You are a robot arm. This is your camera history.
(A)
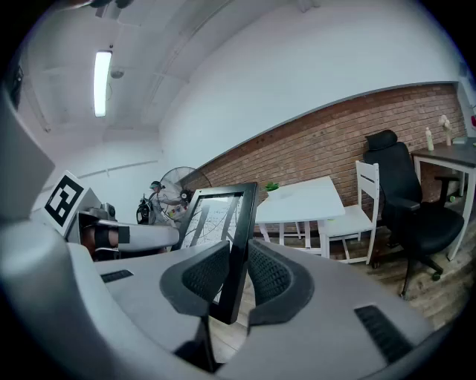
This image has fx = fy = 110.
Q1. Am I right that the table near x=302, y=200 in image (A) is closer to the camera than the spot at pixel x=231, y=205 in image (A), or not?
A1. no

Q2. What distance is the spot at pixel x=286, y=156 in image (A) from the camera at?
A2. 122.9 centimetres

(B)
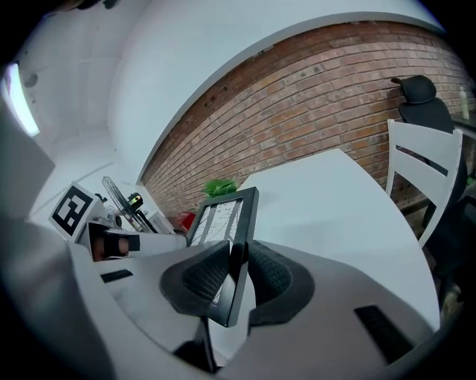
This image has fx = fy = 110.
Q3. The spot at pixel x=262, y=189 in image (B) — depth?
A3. 52.4 centimetres

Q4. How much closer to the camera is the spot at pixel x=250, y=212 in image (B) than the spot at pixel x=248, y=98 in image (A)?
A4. 100.6 centimetres

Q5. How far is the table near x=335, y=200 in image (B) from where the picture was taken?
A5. 24.2 centimetres

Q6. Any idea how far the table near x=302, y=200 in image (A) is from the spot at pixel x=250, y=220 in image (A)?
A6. 74.4 centimetres

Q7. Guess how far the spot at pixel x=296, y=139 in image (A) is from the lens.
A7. 110.7 centimetres

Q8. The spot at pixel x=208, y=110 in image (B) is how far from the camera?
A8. 73.2 centimetres

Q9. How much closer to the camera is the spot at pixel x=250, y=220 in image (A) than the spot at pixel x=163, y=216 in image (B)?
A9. 222.1 centimetres

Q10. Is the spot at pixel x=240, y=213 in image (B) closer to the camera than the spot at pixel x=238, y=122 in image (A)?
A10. yes

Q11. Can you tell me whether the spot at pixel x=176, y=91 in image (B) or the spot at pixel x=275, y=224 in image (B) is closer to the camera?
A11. the spot at pixel x=275, y=224 in image (B)

